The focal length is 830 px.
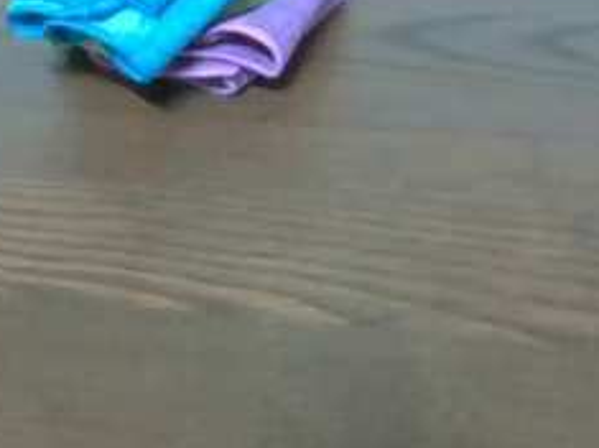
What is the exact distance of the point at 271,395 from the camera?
29.7 cm

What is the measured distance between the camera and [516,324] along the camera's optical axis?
0.325m

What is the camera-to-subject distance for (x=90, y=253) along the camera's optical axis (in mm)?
362

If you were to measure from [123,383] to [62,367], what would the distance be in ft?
0.085

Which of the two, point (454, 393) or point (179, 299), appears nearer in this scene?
point (454, 393)

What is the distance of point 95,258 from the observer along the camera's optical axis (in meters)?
0.359

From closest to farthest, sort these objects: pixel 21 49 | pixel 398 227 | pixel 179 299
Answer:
pixel 179 299 < pixel 398 227 < pixel 21 49

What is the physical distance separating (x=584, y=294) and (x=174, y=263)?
17.0 centimetres

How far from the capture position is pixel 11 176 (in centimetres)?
41.0

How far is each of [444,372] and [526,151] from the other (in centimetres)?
15.7

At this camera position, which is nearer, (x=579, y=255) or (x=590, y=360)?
(x=590, y=360)

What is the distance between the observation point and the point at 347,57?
50.2cm

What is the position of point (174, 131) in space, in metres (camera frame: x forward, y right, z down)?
(0.440, -0.066, -0.048)

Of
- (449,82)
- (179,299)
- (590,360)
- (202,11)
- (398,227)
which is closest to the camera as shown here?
(590,360)

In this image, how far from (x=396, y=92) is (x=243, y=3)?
0.318ft

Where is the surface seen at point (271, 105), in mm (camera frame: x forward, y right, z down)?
(459, -16, -63)

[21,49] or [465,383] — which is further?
[21,49]

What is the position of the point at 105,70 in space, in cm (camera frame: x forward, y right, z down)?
(49.6, -11.5, -9.1)

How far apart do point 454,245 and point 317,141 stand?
0.336ft

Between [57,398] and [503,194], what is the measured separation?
8.66 inches

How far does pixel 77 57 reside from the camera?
510mm

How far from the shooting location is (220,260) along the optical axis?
35.8 centimetres

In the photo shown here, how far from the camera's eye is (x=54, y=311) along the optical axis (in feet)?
1.092
